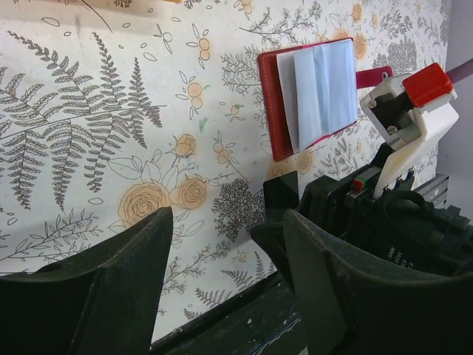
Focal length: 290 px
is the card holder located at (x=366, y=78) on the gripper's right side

yes

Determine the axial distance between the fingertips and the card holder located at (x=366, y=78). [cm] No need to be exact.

Projected onto the approach axis, the distance from the fingertips to the card holder located at (x=366, y=78) comes to 24 cm.

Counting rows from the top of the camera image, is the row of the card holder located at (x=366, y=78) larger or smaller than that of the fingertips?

The row number is smaller for the card holder located at (x=366, y=78).

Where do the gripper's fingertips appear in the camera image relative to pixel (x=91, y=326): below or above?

The gripper's fingertips appear above pixel (x=91, y=326) in the camera image.

